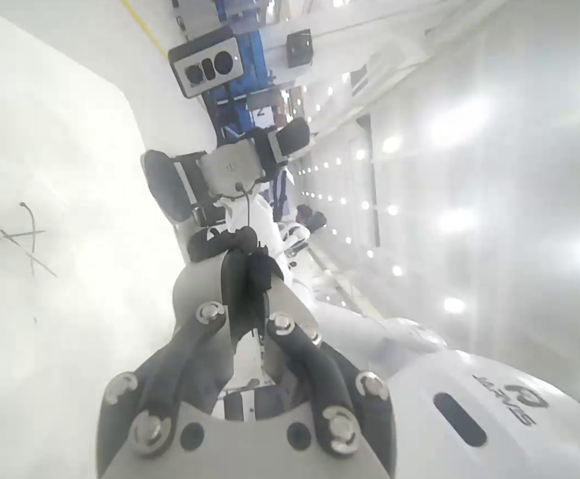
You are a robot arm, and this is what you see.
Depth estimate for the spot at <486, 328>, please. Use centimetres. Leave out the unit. 453
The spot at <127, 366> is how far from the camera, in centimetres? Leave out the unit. 39
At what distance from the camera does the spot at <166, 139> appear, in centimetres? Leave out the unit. 271
